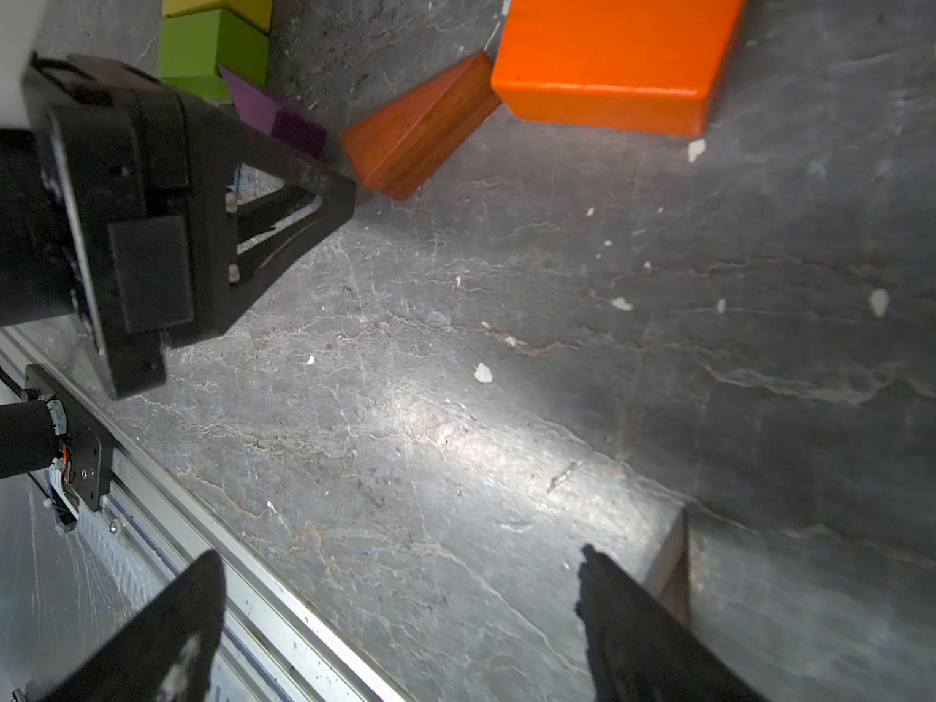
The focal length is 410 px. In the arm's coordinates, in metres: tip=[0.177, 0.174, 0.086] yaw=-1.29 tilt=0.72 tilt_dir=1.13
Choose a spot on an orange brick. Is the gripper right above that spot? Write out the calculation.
Orange brick: pixel (616, 41)
Where the gripper would land: (523, 471)
Error right in the image ~ 0.036 m
Error up in the image ~ 0.124 m
Image right, in the arm's axes = (cos(yaw), sin(yaw)) = (cos(-1.29), sin(-1.29)) = (0.277, -0.961)
Image up, in the arm's axes = (-sin(yaw), cos(yaw)) = (0.961, 0.277)
Move = error right * image right + error up * image up = 0.036 * (0.277, -0.961) + 0.124 * (0.961, 0.277) = (0.129, 0.000) m
Target = tip + move = (0.177, 0.174) + (0.129, 0.000) = (0.306, 0.174) m
Length of the move = sqrt(0.129**2 + 0.000**2) = 0.129 m
Lined up (within 0.02 m)? 0.129 >= 0.02, so no
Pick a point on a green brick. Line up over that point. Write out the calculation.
Green brick: pixel (208, 38)
Where the gripper would land: (523, 471)
Error right in the image ~ -0.152 m
Error up in the image ~ 0.188 m
Image right, in the arm's axes = (cos(yaw), sin(yaw)) = (cos(-1.29), sin(-1.29)) = (0.277, -0.961)
Image up, in the arm's axes = (-sin(yaw), cos(yaw)) = (0.961, 0.277)
Move = error right * image right + error up * image up = -0.152 * (0.277, -0.961) + 0.188 * (0.961, 0.277) = (0.139, 0.198) m
Target = tip + move = (0.177, 0.174) + (0.139, 0.198) = (0.316, 0.372) m
Length of the move = sqrt(0.139**2 + 0.198**2) = 0.242 m
Lined up before moving (within 0.02 m)? 0.242 >= 0.02, so no
